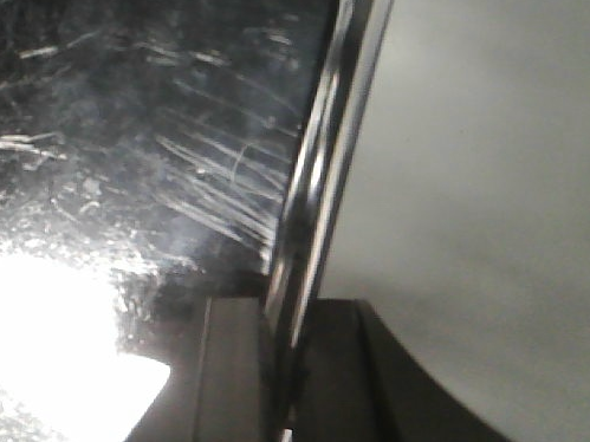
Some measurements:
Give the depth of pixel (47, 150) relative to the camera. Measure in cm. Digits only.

13.4

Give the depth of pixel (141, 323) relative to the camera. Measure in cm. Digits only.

13.5

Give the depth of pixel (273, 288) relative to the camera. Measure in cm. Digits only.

13.4

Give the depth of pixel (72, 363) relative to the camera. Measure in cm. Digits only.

13.5

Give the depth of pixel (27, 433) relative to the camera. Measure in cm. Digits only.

13.6

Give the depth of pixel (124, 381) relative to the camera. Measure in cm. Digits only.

13.6

